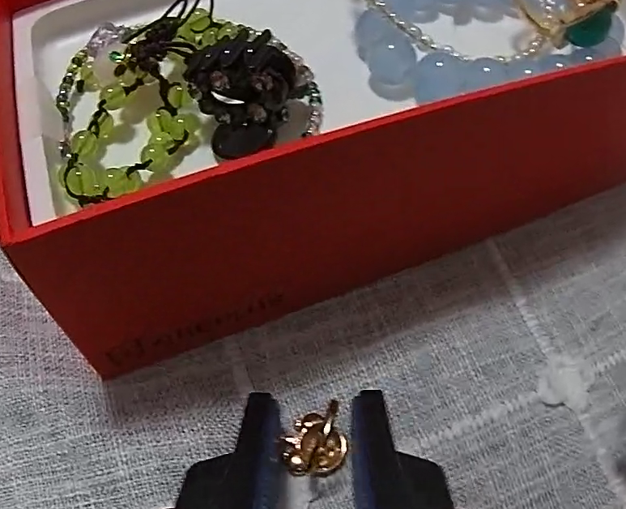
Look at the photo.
Operator: Give me the depth of the surface at column 122, row 322.
Robot: 4.6 inches
Operator: Give me the depth of the surface at column 453, row 68.
Robot: 5.0 inches
Operator: Give me the depth of the surface at column 216, row 496.
Robot: 3.4 inches
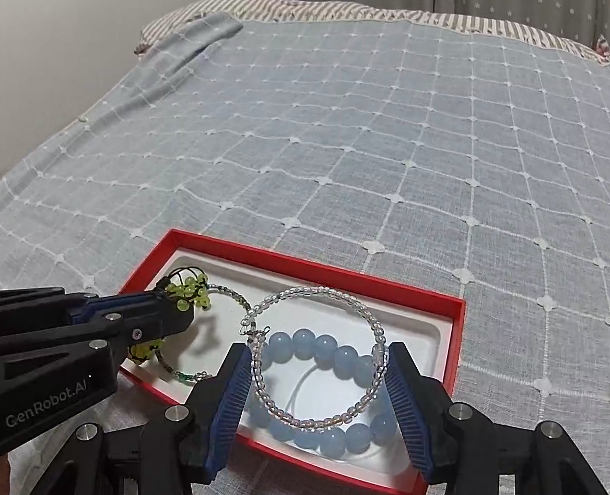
Operator: Give me the depth of the surface at column 187, row 437.
Robot: 2.6 inches
Operator: Give me the depth of the surface at column 491, row 150.
Robot: 15.6 inches
Operator: Give me the depth of the surface at column 145, row 112.
Robot: 25.8 inches
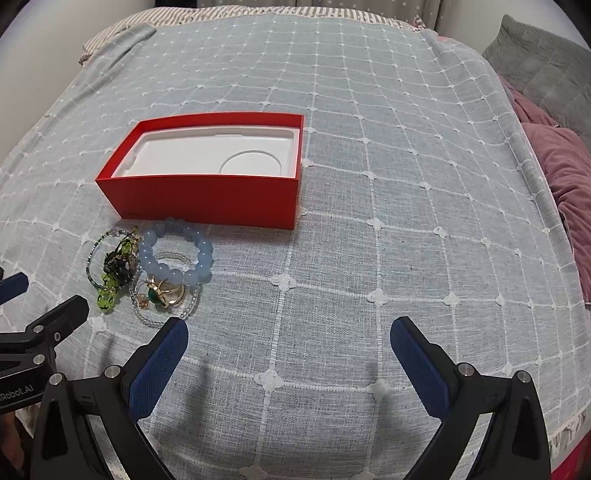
Operator: Give me the depth of the surface at column 217, row 223.
Robot: 8.6 inches
Operator: Give me the depth of the surface at column 283, row 60.
Robot: 20.5 inches
Operator: Give me the depth of the surface at column 402, row 244.
Robot: 8.6 inches
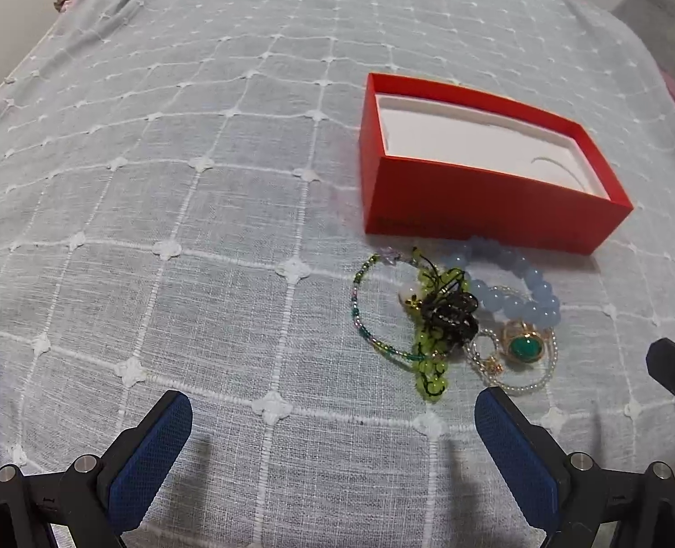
Operator: Give me the depth of the surface at column 577, row 164.
Robot: 7.4 inches
Operator: Give me the depth of the surface at column 272, row 66.
Robot: 10.9 inches
Operator: Give me the depth of the surface at column 227, row 79.
Robot: 10.2 inches
